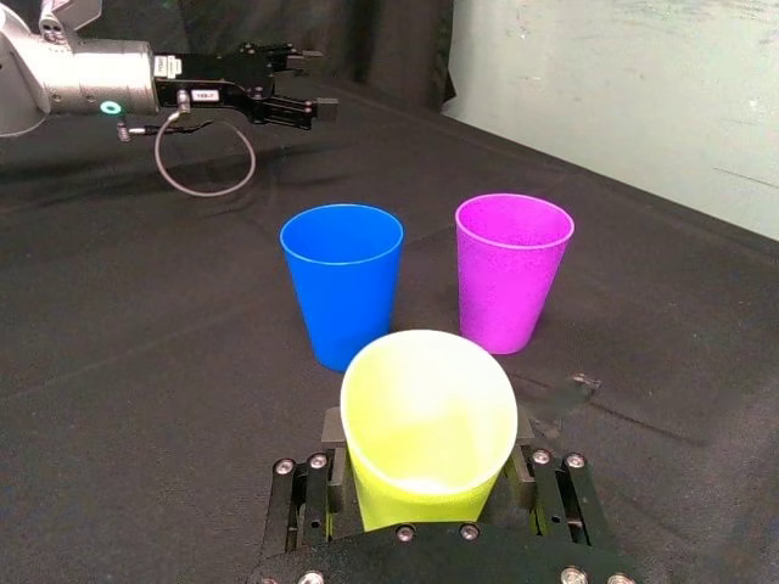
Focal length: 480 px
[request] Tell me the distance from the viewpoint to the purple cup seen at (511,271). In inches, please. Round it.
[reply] around 10 in
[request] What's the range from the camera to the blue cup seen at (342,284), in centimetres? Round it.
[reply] around 23 cm
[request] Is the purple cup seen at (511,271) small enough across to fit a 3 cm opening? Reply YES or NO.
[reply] NO
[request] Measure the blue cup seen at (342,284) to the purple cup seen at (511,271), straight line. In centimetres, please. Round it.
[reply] around 9 cm
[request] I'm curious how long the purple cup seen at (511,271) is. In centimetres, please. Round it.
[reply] around 10 cm
